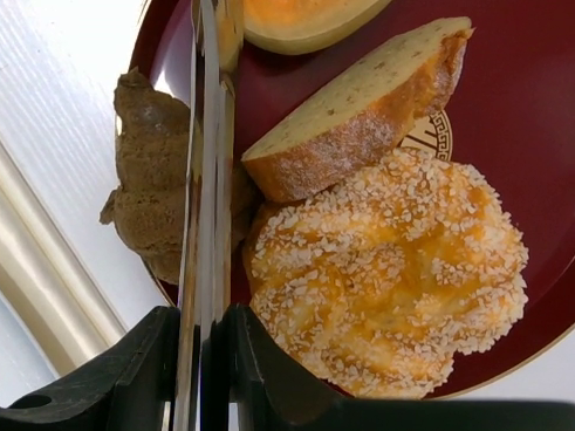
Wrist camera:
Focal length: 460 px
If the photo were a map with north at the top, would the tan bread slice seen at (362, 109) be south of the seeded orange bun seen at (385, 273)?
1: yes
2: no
2

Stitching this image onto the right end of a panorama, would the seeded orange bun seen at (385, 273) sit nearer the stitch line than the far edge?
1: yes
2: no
2

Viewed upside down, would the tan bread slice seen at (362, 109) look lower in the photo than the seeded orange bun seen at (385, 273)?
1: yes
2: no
1

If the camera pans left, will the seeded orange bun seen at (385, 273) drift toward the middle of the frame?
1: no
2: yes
1

